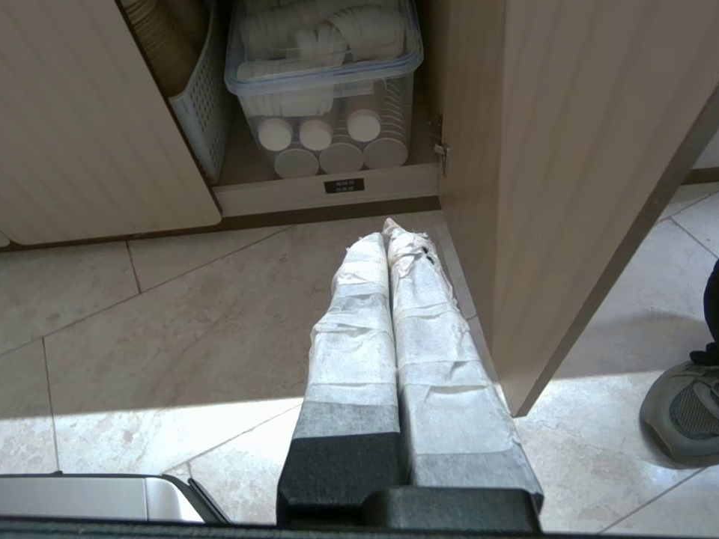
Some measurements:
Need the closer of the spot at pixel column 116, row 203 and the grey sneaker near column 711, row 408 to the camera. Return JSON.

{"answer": "grey sneaker near column 711, row 408"}

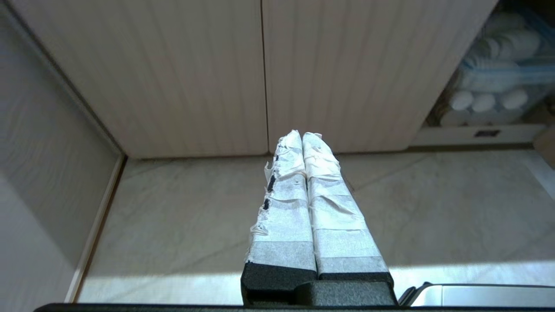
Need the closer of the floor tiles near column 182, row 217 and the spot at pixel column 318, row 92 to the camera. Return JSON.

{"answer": "spot at pixel column 318, row 92"}

